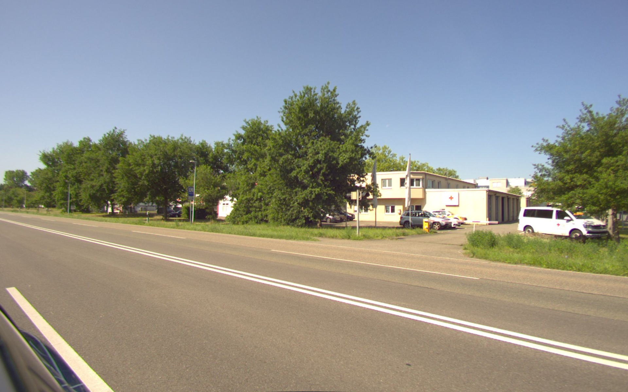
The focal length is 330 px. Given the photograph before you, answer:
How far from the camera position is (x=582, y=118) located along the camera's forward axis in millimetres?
15448

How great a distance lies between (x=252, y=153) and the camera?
32.6 meters

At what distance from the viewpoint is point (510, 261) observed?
369 inches

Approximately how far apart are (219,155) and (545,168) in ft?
131

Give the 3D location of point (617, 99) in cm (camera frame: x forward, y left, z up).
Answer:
(1440, -1362, 409)

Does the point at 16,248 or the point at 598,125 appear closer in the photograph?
the point at 16,248

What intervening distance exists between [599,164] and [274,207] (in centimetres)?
2244

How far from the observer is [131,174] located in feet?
132

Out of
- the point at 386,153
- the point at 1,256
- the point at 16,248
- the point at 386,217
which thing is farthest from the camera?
the point at 386,153

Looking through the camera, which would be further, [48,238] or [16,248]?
[48,238]

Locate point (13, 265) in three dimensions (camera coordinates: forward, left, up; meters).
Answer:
(7.93, 7.19, -1.67)

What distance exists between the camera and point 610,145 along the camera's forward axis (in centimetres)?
1471

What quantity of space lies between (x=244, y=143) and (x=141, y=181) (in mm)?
13252

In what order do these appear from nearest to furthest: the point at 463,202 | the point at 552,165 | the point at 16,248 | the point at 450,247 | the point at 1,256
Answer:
the point at 1,256
the point at 16,248
the point at 450,247
the point at 552,165
the point at 463,202

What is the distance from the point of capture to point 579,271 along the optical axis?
7910mm

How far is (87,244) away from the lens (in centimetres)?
1170

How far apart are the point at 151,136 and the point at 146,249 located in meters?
36.6

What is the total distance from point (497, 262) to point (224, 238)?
11395mm

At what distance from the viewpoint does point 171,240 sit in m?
13.8

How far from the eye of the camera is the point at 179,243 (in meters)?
12.9

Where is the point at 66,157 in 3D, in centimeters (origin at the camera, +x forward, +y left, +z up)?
(6320, 4702, 705)

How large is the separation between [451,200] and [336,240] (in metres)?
28.7
